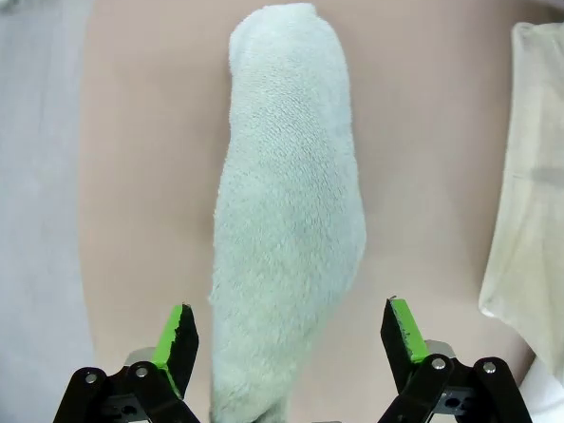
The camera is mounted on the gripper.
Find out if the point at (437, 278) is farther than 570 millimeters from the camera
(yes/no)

no

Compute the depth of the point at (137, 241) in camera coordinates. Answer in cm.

It's about 29.5 centimeters away.

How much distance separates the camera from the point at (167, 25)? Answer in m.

Close to 0.250 meters.

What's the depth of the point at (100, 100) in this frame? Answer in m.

Close to 0.268 meters.

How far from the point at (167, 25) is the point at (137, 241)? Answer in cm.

About 19.4 centimeters, straight-line.

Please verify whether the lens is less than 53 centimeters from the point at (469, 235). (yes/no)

yes

